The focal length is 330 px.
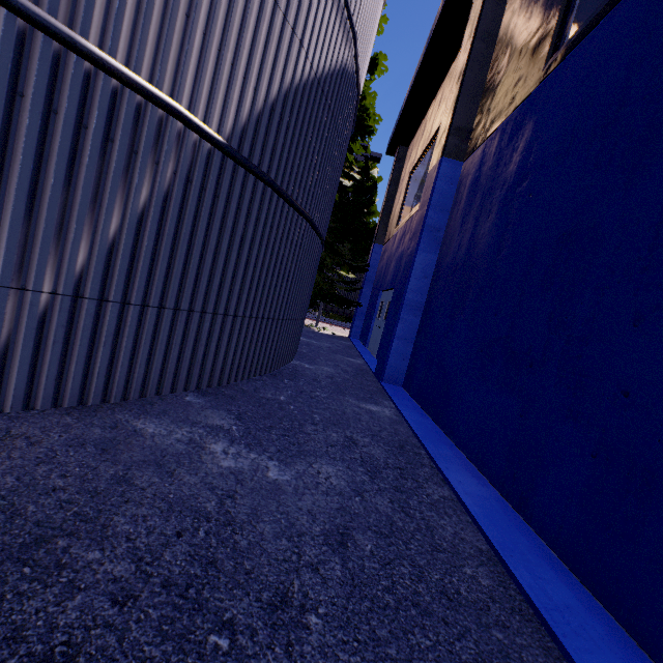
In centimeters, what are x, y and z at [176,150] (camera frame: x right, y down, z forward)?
(-146, -170, 312)

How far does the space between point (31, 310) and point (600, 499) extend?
4318 mm

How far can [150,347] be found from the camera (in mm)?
3414

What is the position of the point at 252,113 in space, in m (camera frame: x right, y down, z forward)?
(-0.91, -2.50, 3.79)

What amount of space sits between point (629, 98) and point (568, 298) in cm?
177

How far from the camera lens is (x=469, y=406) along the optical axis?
424cm

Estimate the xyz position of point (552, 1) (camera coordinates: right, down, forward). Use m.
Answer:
(3.19, -4.75, 4.78)

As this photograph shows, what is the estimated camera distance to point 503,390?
3.60 meters

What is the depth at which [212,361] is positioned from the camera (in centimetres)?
426

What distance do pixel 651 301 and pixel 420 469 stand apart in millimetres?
2387

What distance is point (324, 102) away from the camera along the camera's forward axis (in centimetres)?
519

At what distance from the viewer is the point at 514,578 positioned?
6.97 ft

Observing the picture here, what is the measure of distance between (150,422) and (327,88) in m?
5.33

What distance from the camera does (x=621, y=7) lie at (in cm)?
326

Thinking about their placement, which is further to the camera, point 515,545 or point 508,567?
point 515,545

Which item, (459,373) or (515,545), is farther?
(459,373)

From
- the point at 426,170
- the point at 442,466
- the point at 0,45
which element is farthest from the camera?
the point at 426,170

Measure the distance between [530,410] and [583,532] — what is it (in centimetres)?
105

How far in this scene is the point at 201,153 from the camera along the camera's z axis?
3.36 metres

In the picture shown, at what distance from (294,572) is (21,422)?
2.34 meters

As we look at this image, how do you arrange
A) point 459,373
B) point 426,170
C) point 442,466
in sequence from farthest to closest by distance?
point 426,170 → point 459,373 → point 442,466

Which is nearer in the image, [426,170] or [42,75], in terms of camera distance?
[42,75]

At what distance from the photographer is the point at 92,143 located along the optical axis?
8.52 feet
